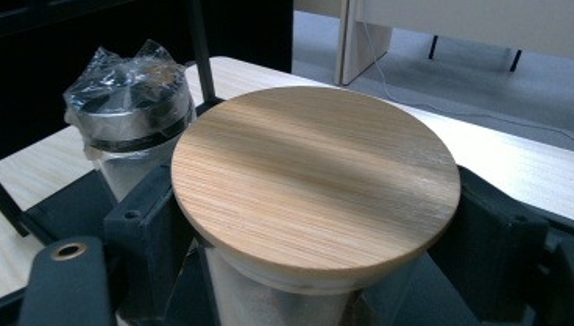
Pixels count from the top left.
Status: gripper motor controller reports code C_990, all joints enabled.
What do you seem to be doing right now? Gripping a lidded jar
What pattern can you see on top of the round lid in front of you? Fine parallel grain lines
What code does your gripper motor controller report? The gripper motor controller reports code C_990.
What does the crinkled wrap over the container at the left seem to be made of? Clear plastic
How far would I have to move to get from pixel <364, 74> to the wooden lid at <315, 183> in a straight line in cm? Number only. 192
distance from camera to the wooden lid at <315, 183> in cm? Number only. 6
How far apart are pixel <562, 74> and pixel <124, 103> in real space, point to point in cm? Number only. 233
